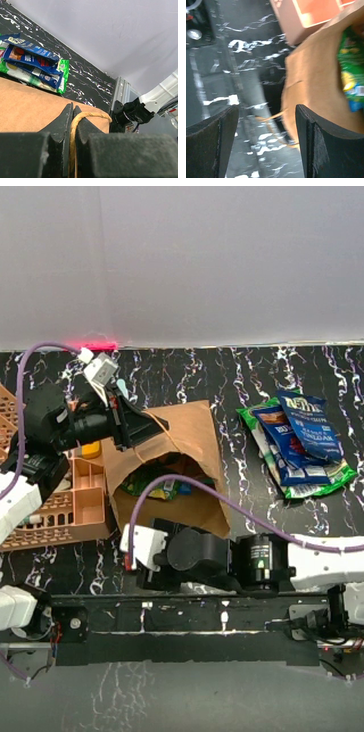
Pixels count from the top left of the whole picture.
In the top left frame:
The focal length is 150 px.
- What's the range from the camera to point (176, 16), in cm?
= 59.7
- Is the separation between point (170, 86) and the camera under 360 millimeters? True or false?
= False
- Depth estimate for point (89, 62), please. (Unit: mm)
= 772
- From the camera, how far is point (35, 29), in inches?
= 26.4
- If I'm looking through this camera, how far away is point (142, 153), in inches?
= 1.2
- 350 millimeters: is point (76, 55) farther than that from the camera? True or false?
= True
